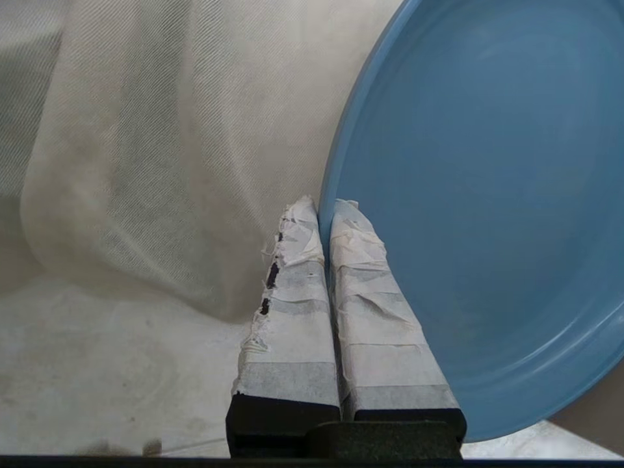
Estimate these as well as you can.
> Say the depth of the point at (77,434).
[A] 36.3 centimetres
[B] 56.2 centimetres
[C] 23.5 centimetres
B
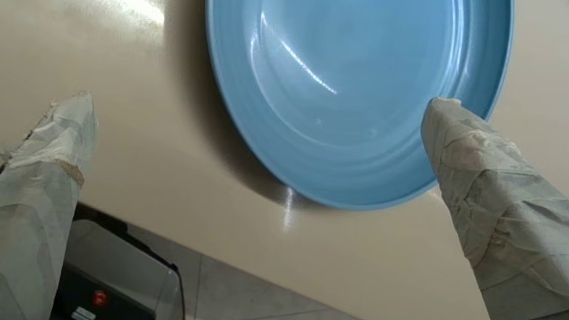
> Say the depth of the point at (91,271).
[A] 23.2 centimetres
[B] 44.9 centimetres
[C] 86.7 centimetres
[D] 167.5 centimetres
C
